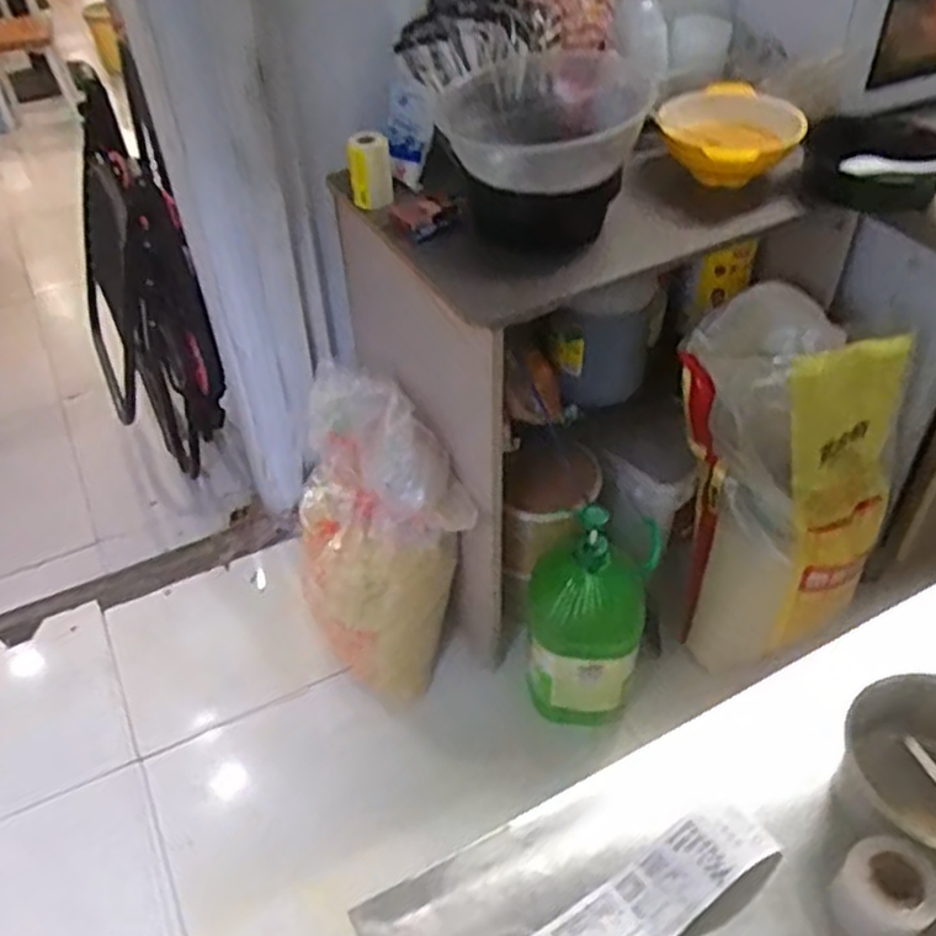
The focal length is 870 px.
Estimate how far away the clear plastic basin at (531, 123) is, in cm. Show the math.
Edge pixels: (434, 108), (652, 108)
True size ≈ 29.8 cm
Size in pixels = 652 - 434 = 218 px
Distance = focal length × true size / size in pixels = 870 × 29.8 / 218 = 118.9 cm
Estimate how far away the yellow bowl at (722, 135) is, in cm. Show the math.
Edge pixels: (657, 125), (808, 126)
True size ≈ 23.3 cm
Size in pixels = √((808 - 657)² + (126 - 125)²) = 151 px
Distance = focal length × true size / size in pixels = 870 × 23.3 / 151 = 134.2 cm
